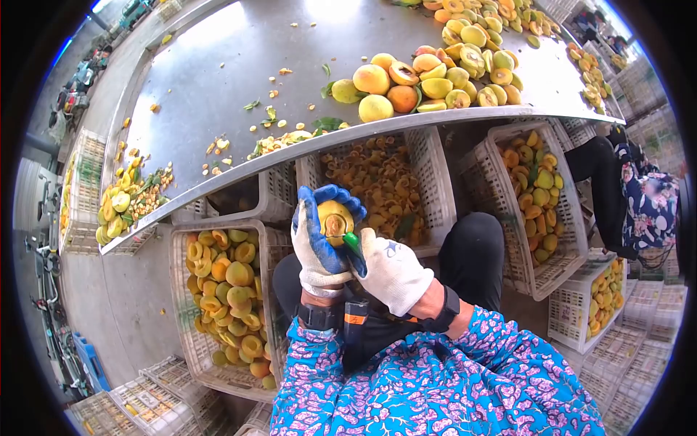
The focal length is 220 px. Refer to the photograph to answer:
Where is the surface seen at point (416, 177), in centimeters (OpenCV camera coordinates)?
(20.4, -17.5, 69.9)

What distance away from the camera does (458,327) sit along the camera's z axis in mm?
239

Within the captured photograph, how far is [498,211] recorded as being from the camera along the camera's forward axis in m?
0.595

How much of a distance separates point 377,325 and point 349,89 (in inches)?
17.72

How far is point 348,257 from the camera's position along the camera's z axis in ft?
0.989

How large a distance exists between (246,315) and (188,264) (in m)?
0.254

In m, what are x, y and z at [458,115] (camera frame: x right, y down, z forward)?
(0.189, -0.208, 0.332)

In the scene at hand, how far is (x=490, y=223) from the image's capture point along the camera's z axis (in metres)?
0.329

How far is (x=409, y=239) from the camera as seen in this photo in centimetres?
67.7

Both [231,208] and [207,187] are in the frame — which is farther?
[231,208]

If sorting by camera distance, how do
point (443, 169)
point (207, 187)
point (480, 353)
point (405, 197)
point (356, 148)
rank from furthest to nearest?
point (356, 148) > point (405, 197) > point (443, 169) > point (207, 187) > point (480, 353)

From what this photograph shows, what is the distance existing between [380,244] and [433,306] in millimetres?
101

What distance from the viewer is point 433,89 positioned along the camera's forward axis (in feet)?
1.104

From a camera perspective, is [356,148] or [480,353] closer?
[480,353]

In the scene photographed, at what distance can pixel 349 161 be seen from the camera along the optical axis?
2.549ft

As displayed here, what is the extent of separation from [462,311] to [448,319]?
0.087 ft

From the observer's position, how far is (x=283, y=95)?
0.396m

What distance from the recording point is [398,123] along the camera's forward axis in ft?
1.083

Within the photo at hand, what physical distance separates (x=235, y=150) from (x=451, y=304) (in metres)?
0.468

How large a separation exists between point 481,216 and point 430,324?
0.723 feet

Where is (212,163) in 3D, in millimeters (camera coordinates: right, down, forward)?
(-308, -148, 401)

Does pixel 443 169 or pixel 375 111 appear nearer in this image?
pixel 375 111

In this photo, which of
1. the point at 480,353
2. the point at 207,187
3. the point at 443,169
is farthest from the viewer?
the point at 443,169
